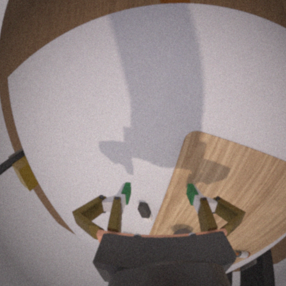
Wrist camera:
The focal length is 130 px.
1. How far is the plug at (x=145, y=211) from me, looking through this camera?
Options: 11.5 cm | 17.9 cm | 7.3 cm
17.9 cm
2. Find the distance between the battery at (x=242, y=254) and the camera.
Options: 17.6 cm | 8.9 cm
17.6 cm
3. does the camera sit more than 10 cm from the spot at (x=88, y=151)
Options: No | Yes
Yes
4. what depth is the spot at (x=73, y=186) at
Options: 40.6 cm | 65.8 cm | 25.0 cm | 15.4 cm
25.0 cm
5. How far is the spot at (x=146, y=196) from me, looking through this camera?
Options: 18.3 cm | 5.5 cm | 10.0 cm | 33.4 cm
18.3 cm
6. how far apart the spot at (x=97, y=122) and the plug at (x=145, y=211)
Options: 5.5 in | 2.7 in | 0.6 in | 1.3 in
5.5 in
